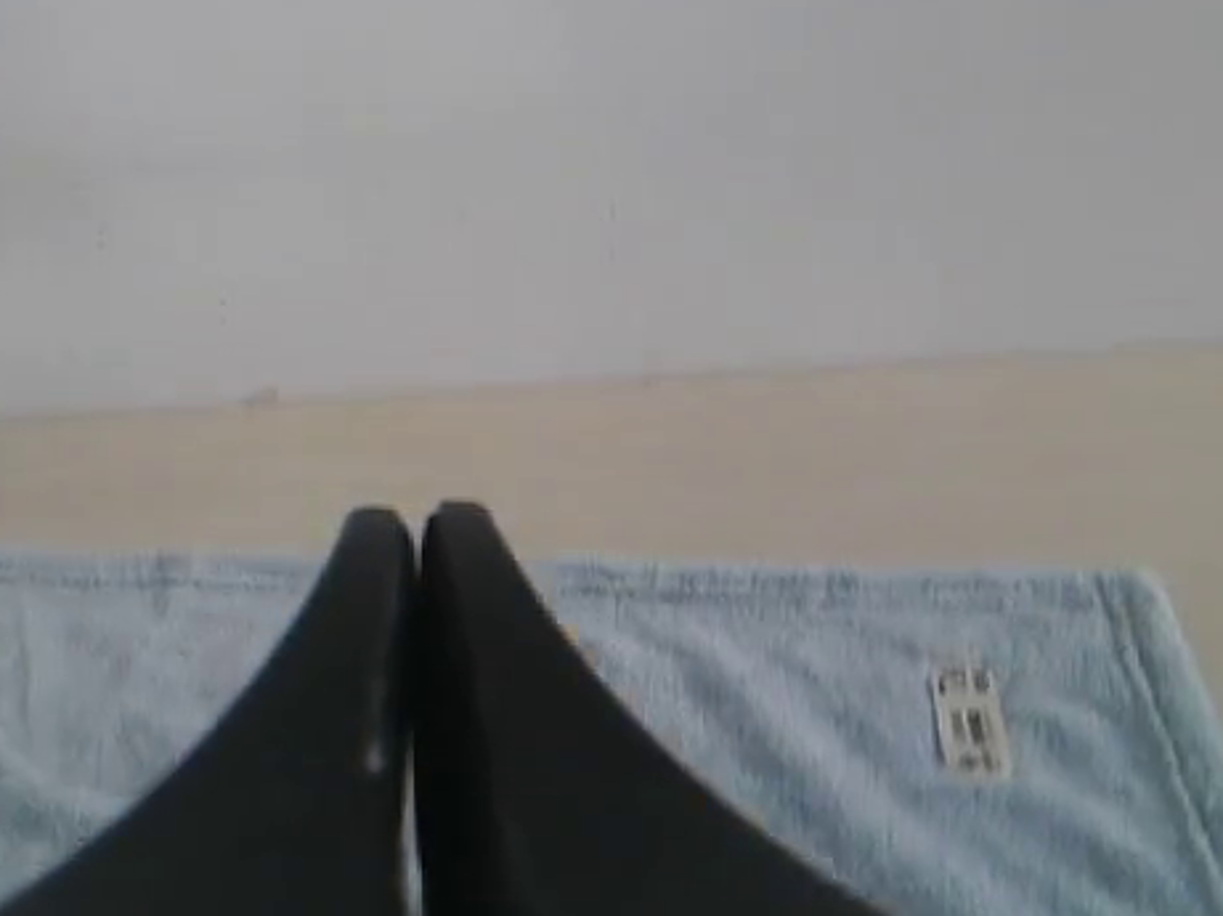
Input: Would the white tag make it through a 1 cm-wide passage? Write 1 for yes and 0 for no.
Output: 0
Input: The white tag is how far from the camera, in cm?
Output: Roughly 46.2 cm.
